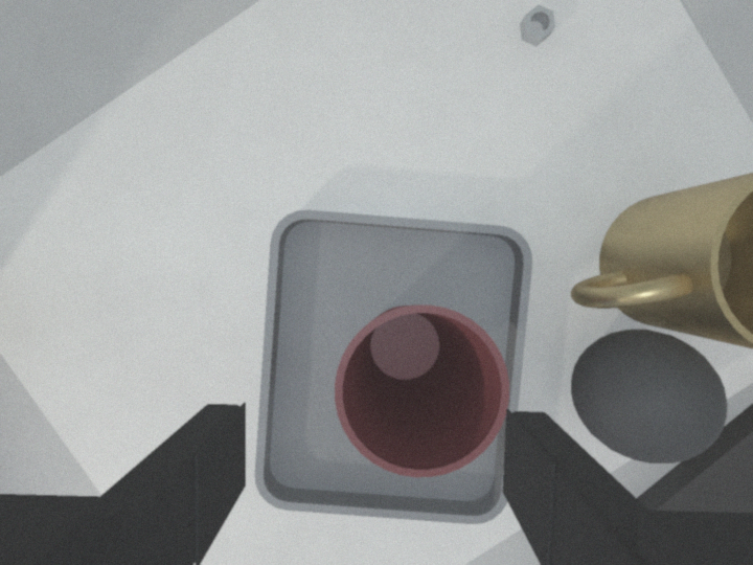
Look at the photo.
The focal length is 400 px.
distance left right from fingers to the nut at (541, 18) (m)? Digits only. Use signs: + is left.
-0.093
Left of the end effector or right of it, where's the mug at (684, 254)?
right
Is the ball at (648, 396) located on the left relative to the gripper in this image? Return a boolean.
false
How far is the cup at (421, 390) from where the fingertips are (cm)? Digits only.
11.1
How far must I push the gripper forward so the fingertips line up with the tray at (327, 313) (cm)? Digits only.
12.9
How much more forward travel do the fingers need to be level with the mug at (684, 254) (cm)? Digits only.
6.9
